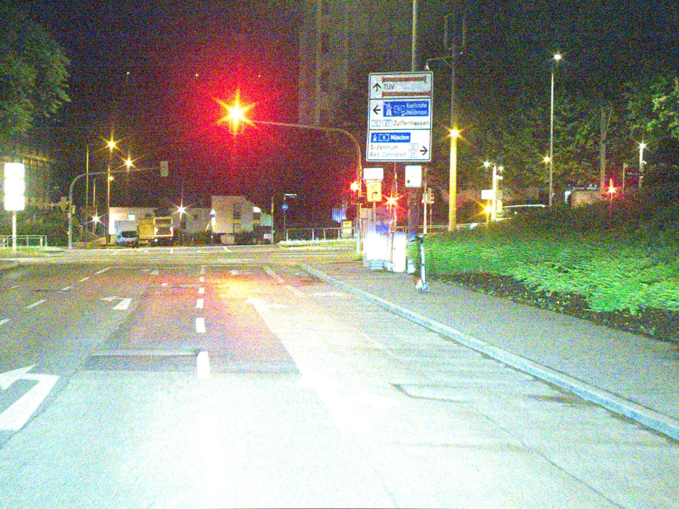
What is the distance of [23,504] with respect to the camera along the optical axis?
25.6 ft

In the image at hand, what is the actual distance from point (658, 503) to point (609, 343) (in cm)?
1029

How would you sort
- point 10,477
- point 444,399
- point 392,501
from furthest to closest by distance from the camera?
point 444,399
point 10,477
point 392,501

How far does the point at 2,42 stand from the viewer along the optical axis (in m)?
39.0

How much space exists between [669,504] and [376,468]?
6.04 ft

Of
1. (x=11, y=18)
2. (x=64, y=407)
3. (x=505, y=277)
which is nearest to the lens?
(x=64, y=407)

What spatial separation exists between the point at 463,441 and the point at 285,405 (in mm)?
2120

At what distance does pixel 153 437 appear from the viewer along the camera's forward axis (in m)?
10.2

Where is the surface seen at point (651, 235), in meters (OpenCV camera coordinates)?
(6.41, -0.39, 29.94)

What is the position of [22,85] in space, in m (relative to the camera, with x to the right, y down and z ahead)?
(-8.42, -4.45, 38.47)

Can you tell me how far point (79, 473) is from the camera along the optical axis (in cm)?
868

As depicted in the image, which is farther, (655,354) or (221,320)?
(221,320)

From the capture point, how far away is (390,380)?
14.5m

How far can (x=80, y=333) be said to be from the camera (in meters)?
19.0

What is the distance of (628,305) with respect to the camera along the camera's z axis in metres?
22.3

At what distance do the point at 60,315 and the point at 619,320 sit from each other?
28.0 ft

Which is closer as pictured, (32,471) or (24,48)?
(32,471)

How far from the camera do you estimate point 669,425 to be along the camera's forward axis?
11.5 metres

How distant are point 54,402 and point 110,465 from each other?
3.12 m

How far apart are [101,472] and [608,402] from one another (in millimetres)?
5919

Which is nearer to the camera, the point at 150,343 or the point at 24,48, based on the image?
the point at 150,343

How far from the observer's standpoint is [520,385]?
1453cm

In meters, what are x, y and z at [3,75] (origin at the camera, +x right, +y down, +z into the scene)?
(-8.87, -4.68, 38.23)
